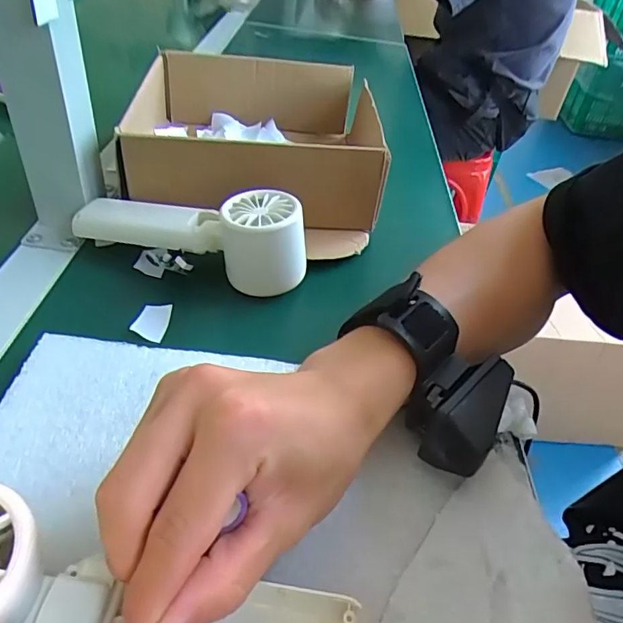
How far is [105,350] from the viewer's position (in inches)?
11.41

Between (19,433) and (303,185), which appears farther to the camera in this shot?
(303,185)

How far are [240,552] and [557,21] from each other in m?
1.309

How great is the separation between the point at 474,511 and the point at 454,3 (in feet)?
3.594

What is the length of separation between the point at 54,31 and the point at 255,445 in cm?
29.4

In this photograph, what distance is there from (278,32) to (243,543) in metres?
0.991

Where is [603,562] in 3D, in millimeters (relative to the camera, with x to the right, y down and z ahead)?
(173, 149, 305)

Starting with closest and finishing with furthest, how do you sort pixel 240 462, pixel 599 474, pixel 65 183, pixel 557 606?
pixel 240 462 → pixel 557 606 → pixel 65 183 → pixel 599 474

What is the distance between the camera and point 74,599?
172 mm

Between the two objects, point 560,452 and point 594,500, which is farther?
point 560,452

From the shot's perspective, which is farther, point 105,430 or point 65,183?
point 65,183

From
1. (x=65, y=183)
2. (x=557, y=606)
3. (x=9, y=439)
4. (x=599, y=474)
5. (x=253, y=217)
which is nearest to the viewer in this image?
(x=557, y=606)

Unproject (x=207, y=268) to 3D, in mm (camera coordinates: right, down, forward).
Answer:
(-73, -30, 359)

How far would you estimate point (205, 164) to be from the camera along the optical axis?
1.273 ft

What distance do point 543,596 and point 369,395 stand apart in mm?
111

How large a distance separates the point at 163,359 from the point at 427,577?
0.175m

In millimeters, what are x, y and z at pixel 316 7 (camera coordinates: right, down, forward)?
(10, -662, 1117)

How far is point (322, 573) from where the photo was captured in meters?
0.217

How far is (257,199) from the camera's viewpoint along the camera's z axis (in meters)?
0.353

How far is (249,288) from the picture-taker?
0.351 m

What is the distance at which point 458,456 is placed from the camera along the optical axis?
239mm

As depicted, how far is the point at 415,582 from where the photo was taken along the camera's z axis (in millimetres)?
214

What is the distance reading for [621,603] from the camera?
284 millimetres
